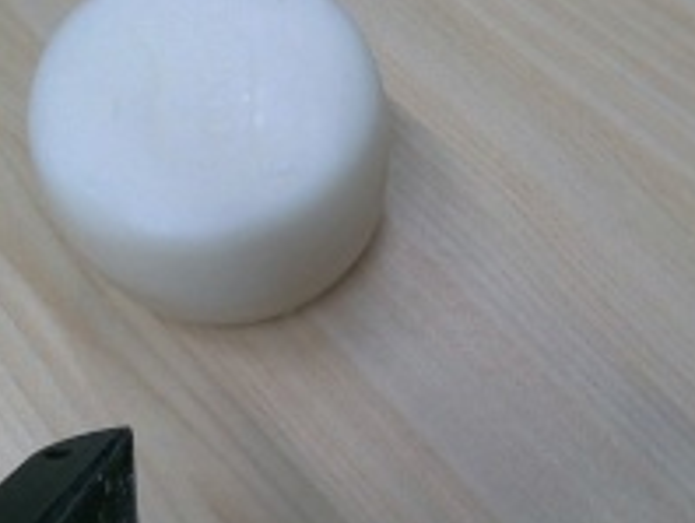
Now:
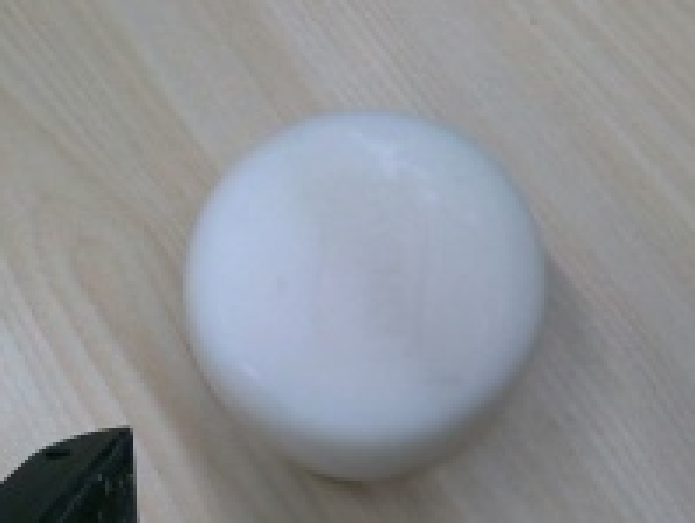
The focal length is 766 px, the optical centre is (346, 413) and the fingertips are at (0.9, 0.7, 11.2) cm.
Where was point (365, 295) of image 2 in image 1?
[196, 106]
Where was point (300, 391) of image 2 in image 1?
[138, 201]
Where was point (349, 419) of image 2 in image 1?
[189, 218]
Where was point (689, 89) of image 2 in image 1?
out of view
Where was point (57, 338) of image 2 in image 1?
out of view
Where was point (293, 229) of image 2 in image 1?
[121, 60]
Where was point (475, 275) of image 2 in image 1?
[302, 76]
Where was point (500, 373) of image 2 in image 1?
[338, 160]
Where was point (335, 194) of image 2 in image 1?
[158, 21]
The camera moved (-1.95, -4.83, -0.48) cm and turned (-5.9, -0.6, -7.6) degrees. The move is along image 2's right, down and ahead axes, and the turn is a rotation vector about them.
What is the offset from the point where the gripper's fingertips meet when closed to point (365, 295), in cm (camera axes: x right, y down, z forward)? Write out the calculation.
Match in image 1: (196, 106)
Lens distortion: small
Without the rotation = (196, 106) rotated by (5.9, 0.6, 7.6) degrees = (246, -7)
Parallax in y = -7 − 295 = -302 px
Pixels from centre = -7 − 413 = -420 px
Depth = (focal length × move down − pixels from centre × move ahead) / parallax = (766 × (-4.83) − (-420) × (-0.48)) / (-302) = (-3699.78 − 201.6) / (-302) = -3901.38 / (-302) = 12.9 cm
Right of the camera = (x − centre x) × depth / focal length = (365 − 346) × 12.9 / 766 = 0.3 cm
Down from the camera = (y − centre y) × depth / focal length = (295 − 413) × 12.9 / 766 = -2.0 cm
Offset = (right, down, depth) − fingertips = (0.3, -2.0, 12.9) − (0.9, 0.7, 11.2) = (-0.6, -2.7, 1.7) cm
Between the fingers? no
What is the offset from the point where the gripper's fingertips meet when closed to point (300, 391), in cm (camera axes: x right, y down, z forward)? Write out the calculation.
Match in image 1: (138, 201)
Lens distortion: small
Without the rotation = (138, 201) rotated by (5.9, 0.6, 7.6) degrees = (175, 88)
Parallax in y = 88 − 391 = -303 px
Pixels from centre = 88 − 413 = -325 px
Depth = (focal length × move down − pixels from centre × move ahead) / parallax = (766 × (-4.83) − (-325) × (-0.48)) / (-303) = (-3699.78 − 156) / (-303) = -3855.78 / (-303) = 12.7 cm
Right of the camera = (x − centre x) × depth / focal length = (300 − 346) × 12.7 / 766 = -0.8 cm
Down from the camera = (y − centre y) × depth / focal length = (391 − 413) × 12.7 / 766 = -0.4 cm
Offset = (right, down, depth) − fingertips = (-0.8, -0.4, 12.7) − (0.9, 0.7, 11.2) = (-1.7, -1.1, 1.5) cm
Between the fingers? no
